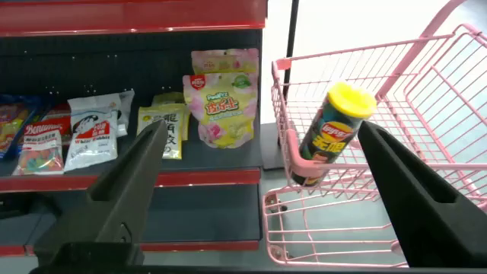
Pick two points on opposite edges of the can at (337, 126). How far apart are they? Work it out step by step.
True size ≈ 12.6 cm
Edge pixels: (319, 160), (359, 88)
Size in the image = √((359 − 319)² + (160 − 88)²) = 82 px
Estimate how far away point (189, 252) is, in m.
0.988
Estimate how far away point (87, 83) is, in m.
0.768
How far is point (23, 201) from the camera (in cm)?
99.3
